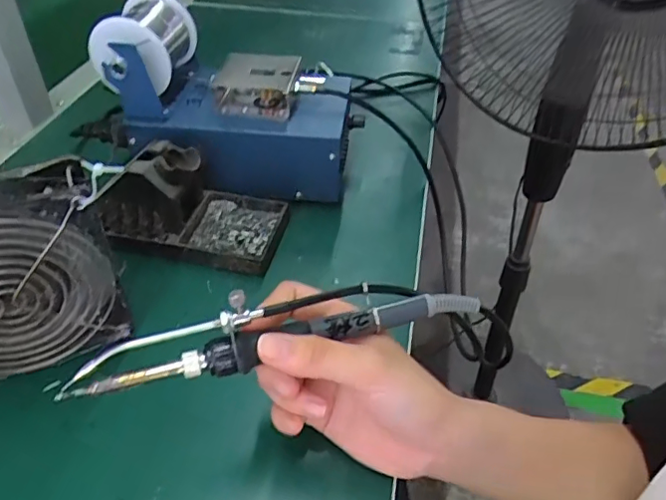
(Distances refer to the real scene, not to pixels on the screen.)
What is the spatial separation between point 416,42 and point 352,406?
607 mm

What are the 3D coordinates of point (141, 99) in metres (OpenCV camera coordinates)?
(-0.150, -0.119, 0.436)

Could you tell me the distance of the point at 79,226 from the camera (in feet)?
1.008

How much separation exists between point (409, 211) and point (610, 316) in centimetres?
116.3

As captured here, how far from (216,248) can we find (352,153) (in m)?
0.162

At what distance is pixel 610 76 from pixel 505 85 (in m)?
0.101

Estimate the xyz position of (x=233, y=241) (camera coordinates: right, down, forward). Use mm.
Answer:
(-78, -7, 436)

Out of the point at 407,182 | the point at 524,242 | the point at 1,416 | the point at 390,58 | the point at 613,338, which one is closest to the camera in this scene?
the point at 1,416

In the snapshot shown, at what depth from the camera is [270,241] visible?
43.5 cm

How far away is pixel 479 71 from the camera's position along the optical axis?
61.0cm

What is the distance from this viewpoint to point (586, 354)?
1332mm

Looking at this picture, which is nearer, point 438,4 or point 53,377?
point 53,377

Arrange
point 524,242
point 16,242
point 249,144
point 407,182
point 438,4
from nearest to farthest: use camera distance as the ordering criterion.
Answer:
point 16,242 → point 249,144 → point 407,182 → point 438,4 → point 524,242

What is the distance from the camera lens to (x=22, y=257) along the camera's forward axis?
11.75 inches

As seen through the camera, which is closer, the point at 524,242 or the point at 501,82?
the point at 501,82

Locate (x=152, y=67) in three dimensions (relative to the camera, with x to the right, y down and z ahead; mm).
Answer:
(-144, -146, 443)

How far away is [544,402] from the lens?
1.236 metres

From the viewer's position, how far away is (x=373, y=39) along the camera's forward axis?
2.583 feet

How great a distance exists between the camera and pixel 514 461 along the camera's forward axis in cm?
30.6

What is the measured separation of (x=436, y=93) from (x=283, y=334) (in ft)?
1.697

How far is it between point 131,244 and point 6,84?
0.834ft

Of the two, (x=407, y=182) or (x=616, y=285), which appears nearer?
(x=407, y=182)

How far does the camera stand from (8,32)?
0.511m
